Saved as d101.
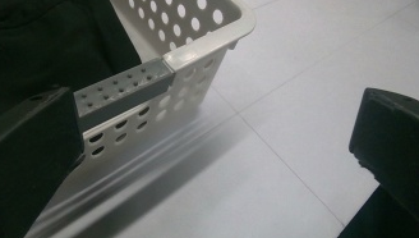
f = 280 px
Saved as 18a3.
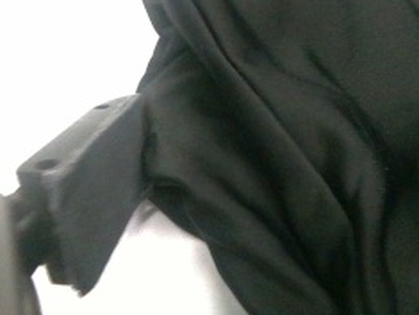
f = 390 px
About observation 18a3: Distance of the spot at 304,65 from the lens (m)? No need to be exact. 0.11 m
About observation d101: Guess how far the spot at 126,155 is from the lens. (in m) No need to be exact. 0.18 m
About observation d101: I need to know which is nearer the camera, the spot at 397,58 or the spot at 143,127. the spot at 143,127
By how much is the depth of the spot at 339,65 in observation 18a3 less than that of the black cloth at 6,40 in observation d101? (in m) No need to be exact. 0.07 m
